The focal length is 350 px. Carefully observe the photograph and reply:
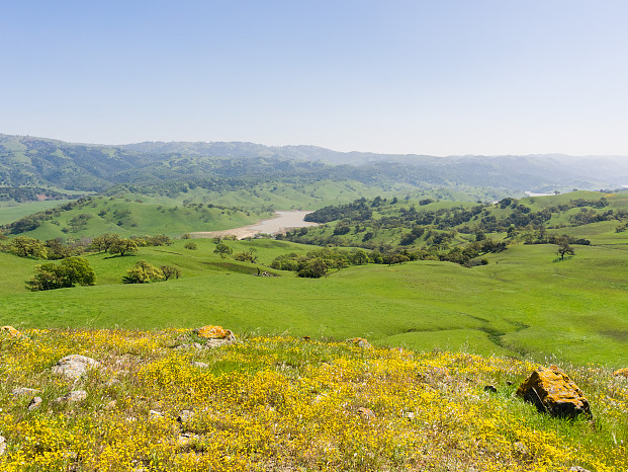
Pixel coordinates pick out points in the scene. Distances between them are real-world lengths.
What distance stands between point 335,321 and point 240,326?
1662cm

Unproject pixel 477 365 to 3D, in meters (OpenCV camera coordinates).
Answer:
(7.43, 5.95, 15.99)

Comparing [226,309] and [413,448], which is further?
[226,309]

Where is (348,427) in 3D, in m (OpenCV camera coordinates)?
(0.86, 4.92, 8.80)

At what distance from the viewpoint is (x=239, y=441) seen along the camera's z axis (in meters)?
7.72

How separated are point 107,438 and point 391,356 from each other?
12.7m

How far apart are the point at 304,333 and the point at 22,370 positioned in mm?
40471

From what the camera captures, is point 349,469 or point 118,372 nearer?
point 349,469

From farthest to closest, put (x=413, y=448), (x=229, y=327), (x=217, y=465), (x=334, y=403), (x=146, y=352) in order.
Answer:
(x=229, y=327) > (x=146, y=352) > (x=334, y=403) > (x=413, y=448) > (x=217, y=465)

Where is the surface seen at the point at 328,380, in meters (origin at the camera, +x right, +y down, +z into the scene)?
(0.47, 5.07, 12.05)

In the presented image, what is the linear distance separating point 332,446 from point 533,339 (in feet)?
193

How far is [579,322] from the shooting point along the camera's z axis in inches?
2693

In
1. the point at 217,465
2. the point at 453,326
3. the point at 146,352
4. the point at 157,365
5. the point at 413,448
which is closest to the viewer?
the point at 217,465

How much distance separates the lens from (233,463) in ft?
23.2

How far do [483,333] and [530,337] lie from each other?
6619mm

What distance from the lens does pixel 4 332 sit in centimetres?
1572

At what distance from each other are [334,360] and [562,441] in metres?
8.16

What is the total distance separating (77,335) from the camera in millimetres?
16531

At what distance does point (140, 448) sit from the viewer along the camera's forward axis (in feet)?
23.8

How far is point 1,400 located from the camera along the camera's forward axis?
28.1 feet

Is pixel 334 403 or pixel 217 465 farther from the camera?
pixel 334 403

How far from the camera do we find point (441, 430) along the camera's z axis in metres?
9.17

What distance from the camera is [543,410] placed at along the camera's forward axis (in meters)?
10.7
